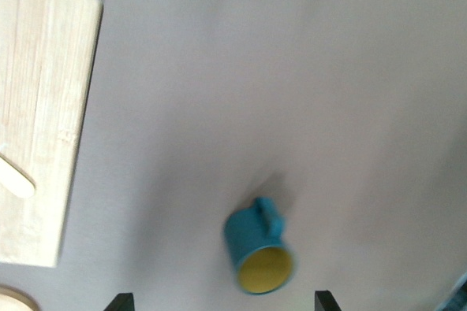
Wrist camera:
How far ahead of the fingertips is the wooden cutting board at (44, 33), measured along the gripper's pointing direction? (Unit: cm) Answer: roughly 14.6 cm
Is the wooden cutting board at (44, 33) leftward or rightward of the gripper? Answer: left
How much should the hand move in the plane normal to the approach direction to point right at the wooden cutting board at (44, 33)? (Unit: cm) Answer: left by 17.8 cm, up by 18.7 cm
